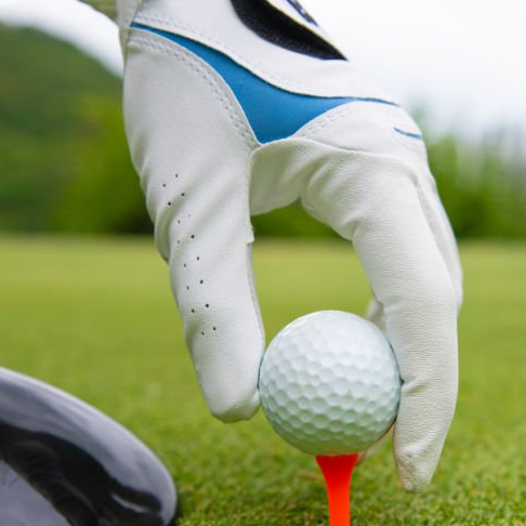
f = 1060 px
Depth of the golf ball at (330,384) from the viewer?

30.4 cm.

how far away is the glove finger at (197,213) from the camera in this shot

31.2 cm.

Estimate the real-world distance between the golf ball at (330,384) and the spot at (215,376).

3.6 cm.

Find the depth of the spot at (294,405).

30.8 cm.

Is the spot at (215,376) less than 63 cm away from where the picture was taken? True or false?

True.

camera to the spot at (206,69) distance pls

31.5 cm.

